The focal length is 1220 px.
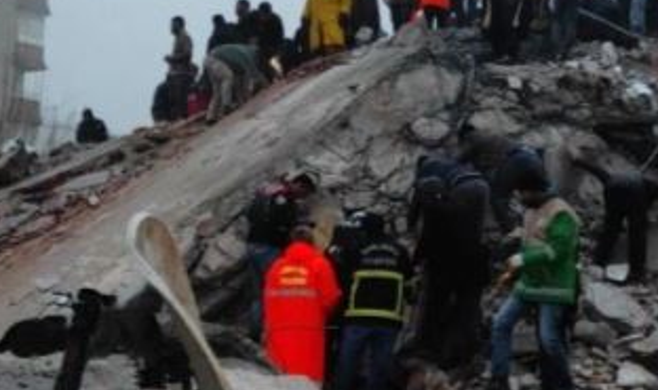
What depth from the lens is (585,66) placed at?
12.2 m

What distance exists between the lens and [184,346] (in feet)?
13.2

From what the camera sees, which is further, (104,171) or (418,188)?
(104,171)

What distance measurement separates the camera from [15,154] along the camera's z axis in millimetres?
14330

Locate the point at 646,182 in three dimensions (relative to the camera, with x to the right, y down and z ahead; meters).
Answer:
(2.76, -0.12, 10.42)

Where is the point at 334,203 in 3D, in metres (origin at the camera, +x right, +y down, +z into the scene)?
(0.05, 0.07, 10.44)

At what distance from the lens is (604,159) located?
11.2 meters

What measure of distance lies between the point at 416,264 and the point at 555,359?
142 cm

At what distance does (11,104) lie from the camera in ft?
95.6

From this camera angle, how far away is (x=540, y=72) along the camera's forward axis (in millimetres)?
12099

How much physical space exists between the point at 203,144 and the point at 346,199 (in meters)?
2.48

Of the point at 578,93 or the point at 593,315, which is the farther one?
the point at 578,93

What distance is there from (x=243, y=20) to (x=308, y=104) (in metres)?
3.89

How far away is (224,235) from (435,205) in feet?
7.96

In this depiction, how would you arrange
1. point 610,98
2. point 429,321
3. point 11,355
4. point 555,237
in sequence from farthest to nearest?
1. point 610,98
2. point 429,321
3. point 555,237
4. point 11,355

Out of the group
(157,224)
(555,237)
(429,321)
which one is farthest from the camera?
(429,321)

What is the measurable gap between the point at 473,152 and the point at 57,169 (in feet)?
16.0

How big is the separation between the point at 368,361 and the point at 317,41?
23.3 feet

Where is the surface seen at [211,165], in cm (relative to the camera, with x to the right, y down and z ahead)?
(-105, -27, 1148)

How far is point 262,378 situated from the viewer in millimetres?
5072

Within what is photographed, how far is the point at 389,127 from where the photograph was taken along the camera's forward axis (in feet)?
36.9

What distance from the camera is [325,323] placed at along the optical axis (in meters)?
8.17

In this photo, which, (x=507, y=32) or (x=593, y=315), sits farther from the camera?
(x=507, y=32)
